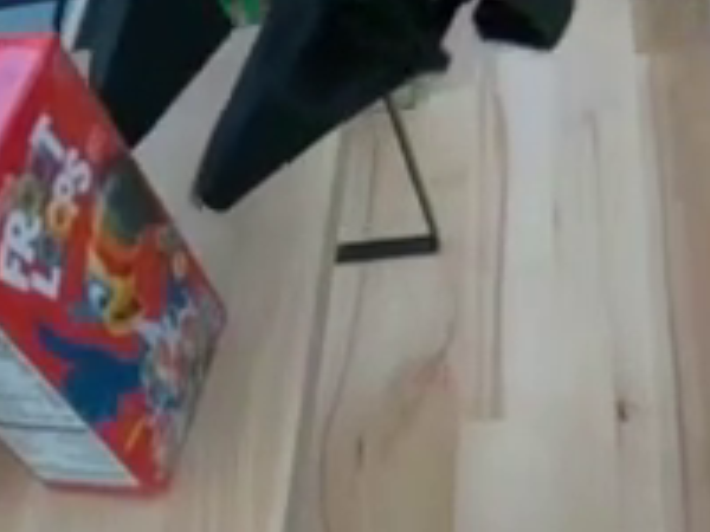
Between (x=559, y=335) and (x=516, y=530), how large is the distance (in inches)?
3.97

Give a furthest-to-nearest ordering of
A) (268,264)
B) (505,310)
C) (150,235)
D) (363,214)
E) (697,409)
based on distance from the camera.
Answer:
(363,214)
(505,310)
(697,409)
(268,264)
(150,235)

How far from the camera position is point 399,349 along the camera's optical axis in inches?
21.61

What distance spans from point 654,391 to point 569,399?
3.7 cm

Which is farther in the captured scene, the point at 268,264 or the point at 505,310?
the point at 505,310

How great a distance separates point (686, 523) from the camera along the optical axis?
453mm

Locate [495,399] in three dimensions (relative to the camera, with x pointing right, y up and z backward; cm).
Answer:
(6.4, -6.1, -51.6)

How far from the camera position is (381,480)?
50.6 centimetres

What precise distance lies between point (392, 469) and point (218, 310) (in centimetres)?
15.7

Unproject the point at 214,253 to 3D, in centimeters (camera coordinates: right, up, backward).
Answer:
(-4.9, 0.3, -41.1)

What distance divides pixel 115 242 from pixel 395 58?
0.094m

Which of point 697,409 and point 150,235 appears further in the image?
point 697,409

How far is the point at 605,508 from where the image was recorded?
0.467 meters

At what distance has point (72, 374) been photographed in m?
0.306

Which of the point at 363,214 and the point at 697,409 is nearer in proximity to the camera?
the point at 697,409

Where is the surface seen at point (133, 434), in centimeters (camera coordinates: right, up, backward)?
(-6.4, -4.9, -33.2)

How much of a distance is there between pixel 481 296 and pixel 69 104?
0.290 metres

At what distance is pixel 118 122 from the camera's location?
0.359 metres

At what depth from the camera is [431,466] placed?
0.503m

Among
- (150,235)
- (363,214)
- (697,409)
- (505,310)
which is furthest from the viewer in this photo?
(363,214)

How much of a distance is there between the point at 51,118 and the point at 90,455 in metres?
0.093

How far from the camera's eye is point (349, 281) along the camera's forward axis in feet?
1.922

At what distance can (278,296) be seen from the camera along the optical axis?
39.0 cm
